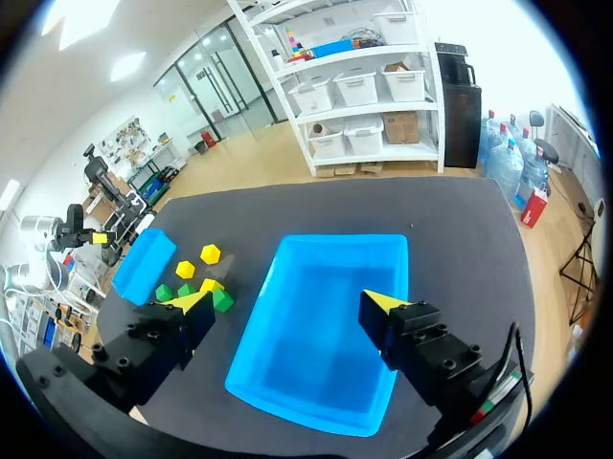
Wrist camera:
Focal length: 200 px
If you measured from the camera, would the spot at pixel (372, 119) or the spot at pixel (256, 247) be closer? Use a full sentence.
=> Of the two, the spot at pixel (372, 119) and the spot at pixel (256, 247), the one nearest the camera is the spot at pixel (256, 247).
i need the depth for the spot at pixel (401, 108)
[cm] Round it. Use a full sentence.
=> The range from the camera to the spot at pixel (401, 108) is 104 cm.
Estimate the real-world distance between the spot at pixel (372, 119) and the spot at pixel (374, 382). [cm] Round it. Use a full sentence.
=> In the real scene, the spot at pixel (372, 119) and the spot at pixel (374, 382) are separated by 163 cm, point to point.
How far does the spot at pixel (374, 382) lie from the point of view of this shot, in cm? Round it. Use a full sentence.
=> The estimated depth of the spot at pixel (374, 382) from the camera is 17 cm.
How much farther from the camera is the spot at pixel (146, 114) than the spot at pixel (414, 280), in cm? Round it. Use a full sentence.
=> The front-to-back separation from the spot at pixel (414, 280) back to the spot at pixel (146, 114) is 279 cm.
